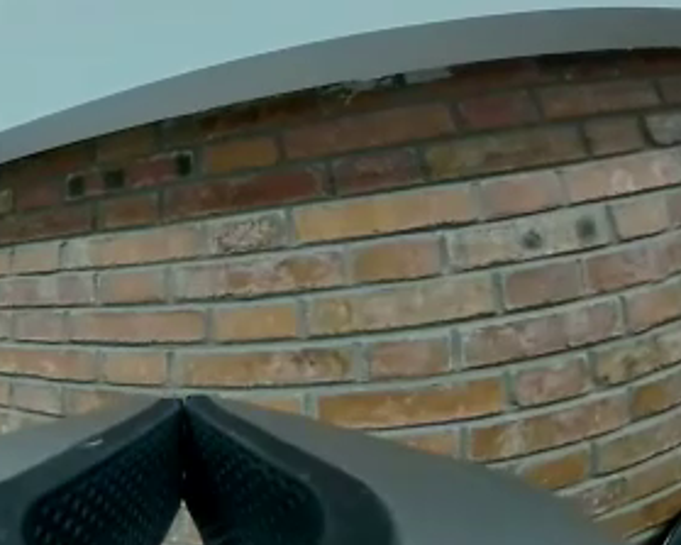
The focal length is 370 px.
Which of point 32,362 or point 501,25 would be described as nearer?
point 501,25

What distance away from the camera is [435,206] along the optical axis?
19.64 inches

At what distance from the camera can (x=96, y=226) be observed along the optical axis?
480 mm

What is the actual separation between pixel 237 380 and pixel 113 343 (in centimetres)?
19.7

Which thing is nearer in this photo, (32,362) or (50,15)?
(50,15)

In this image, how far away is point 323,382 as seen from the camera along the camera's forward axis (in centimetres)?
47.9

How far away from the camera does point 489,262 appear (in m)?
0.497

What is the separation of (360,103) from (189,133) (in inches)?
10.08

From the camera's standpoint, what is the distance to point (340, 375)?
1.575 ft

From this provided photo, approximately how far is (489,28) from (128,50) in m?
0.435

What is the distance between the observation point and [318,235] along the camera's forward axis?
491mm

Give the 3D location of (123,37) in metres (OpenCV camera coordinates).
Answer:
(-0.246, -0.289, 0.337)

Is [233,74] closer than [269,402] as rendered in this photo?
Yes

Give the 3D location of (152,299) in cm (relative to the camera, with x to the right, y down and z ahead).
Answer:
(-25.9, 4.5, 47.6)

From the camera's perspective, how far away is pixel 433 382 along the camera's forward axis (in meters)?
0.483

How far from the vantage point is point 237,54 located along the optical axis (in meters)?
0.354

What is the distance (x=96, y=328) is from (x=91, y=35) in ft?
1.407

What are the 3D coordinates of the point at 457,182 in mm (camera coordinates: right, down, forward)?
(158, -114, 501)

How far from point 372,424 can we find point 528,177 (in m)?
0.374

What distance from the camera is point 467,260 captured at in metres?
0.496

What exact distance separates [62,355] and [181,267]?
0.253m
